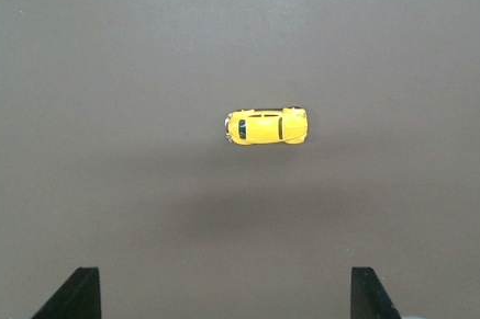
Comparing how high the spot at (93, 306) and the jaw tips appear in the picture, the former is lower.
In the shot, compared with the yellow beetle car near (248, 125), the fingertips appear lower.
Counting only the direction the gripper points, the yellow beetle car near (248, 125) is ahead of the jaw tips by 39.4 centimeters.
